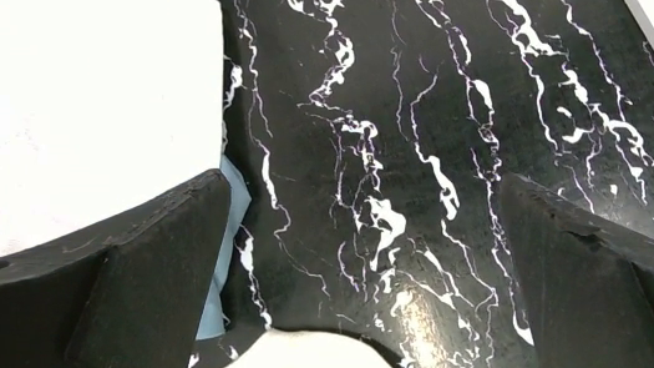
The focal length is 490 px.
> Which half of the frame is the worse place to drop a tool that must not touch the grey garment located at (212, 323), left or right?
Left
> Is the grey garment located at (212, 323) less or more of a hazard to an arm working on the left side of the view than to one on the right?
More
